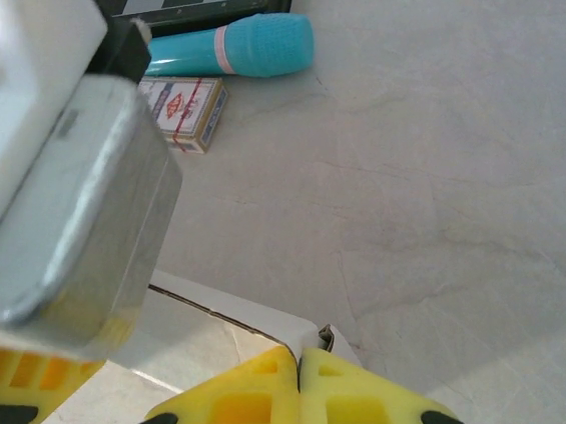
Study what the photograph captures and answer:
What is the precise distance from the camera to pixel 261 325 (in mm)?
95

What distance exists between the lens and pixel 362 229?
24.7 centimetres

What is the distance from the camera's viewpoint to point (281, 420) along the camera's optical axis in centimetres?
6.1

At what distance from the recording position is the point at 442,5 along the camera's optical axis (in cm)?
30.9

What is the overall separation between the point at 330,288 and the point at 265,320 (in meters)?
0.14

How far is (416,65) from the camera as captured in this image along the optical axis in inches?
11.44

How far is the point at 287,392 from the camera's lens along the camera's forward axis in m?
0.07

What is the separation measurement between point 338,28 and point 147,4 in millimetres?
166

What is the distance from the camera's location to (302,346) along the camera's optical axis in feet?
0.30

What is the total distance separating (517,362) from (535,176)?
0.11 meters

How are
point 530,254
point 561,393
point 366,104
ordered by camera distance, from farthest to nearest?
point 366,104 > point 530,254 > point 561,393

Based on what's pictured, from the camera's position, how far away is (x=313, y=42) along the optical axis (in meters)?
0.30

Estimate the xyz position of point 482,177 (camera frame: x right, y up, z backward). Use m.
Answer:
(0.123, 0.021, -0.240)

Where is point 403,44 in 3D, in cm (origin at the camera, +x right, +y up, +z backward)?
(9.2, 12.9, -30.2)

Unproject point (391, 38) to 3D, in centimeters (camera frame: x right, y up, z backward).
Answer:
(8.5, 13.6, -30.9)

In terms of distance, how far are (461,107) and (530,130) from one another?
1.78 inches

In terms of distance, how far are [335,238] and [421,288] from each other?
0.197ft

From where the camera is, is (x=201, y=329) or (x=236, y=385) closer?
(x=236, y=385)

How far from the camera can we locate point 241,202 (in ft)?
0.92

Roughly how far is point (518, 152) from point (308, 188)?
13.4 centimetres

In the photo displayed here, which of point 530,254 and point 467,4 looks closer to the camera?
point 530,254

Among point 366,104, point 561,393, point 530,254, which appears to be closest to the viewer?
point 561,393

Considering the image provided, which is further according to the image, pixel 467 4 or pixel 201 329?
pixel 467 4
